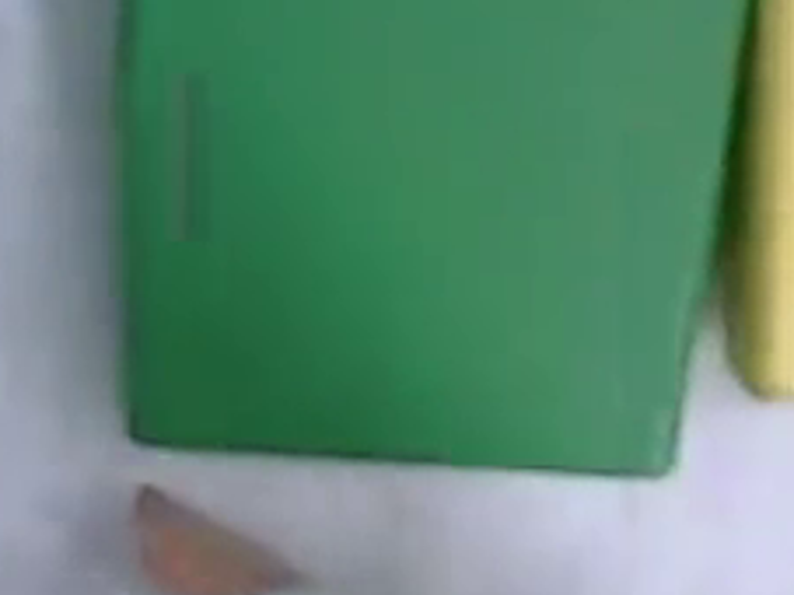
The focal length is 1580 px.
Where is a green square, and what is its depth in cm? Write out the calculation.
Position in the image: (428, 92)
Edge pixels: (121, 142), (721, 178)
Size in pixels = sqrt((721 - 121)^2 + (178 - 142)^2) = 601 px
Actual size ≈ 3.7 cm
Distance from the camera = focal length * actual size / size in pixels = 1580 * 3.7 / 601 = 9.7 cm
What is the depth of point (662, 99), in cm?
9.5
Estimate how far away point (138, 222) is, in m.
0.10
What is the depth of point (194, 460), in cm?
11.3
